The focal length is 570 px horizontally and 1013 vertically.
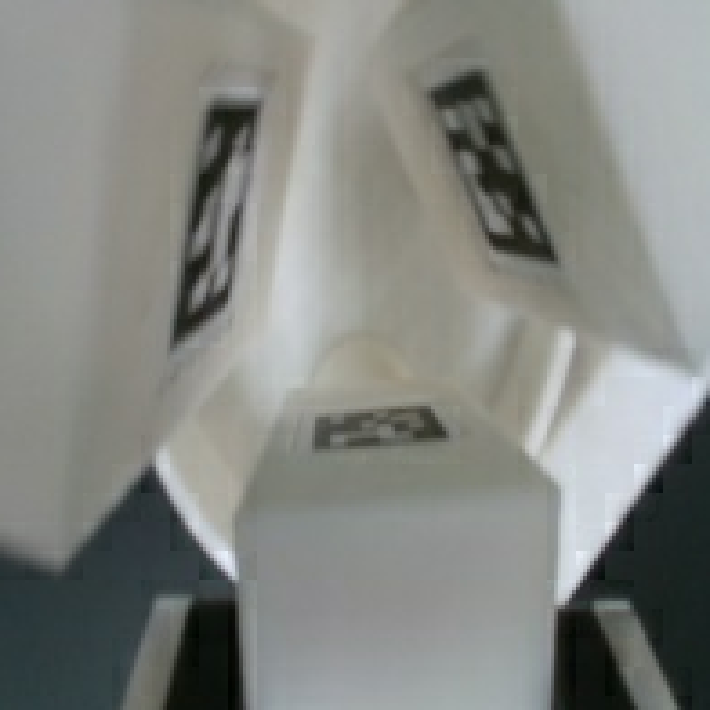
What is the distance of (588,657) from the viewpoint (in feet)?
0.252

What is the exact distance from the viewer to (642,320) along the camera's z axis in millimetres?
77

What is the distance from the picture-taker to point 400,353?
15.6 cm

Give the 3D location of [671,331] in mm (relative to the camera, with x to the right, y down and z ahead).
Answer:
(39, -2, 71)

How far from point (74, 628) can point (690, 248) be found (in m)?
0.165

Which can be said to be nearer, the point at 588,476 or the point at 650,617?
the point at 588,476

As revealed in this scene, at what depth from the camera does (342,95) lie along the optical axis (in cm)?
14.2

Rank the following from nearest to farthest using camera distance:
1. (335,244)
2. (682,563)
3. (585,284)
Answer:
(585,284) < (335,244) < (682,563)

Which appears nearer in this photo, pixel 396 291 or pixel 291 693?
pixel 291 693

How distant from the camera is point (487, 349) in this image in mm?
154

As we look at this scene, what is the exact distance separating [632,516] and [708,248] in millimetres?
116

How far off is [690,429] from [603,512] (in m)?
0.049

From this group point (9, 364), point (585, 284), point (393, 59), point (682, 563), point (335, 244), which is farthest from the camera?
point (682, 563)

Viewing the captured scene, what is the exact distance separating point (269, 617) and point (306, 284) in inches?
3.49

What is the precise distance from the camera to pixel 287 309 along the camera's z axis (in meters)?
0.151

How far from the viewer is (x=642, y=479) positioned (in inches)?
5.31

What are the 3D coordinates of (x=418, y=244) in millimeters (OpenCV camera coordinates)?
(17, -16, 150)

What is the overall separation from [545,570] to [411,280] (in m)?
0.088

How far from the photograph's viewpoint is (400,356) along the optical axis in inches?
6.13

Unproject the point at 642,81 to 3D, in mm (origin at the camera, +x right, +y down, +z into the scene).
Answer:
(33, -17, 65)

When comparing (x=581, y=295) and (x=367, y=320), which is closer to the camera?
(x=581, y=295)

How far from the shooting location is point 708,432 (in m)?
0.166

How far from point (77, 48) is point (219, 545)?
0.114 meters
